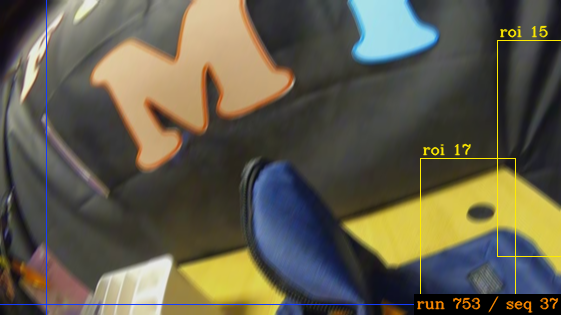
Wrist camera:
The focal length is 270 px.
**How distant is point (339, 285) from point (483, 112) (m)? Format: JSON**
{"result_m": 0.489}

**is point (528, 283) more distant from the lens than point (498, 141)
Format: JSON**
{"result": false}

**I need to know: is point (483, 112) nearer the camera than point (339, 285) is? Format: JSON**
{"result": false}

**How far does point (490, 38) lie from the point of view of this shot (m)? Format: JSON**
{"result_m": 0.328}

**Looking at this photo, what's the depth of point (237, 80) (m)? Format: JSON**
{"result_m": 0.426}

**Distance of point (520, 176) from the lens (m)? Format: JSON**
{"result_m": 0.415}

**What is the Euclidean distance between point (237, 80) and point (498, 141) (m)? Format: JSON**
{"result_m": 0.525}

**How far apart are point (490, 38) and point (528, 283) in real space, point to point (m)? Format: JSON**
{"result_m": 0.472}

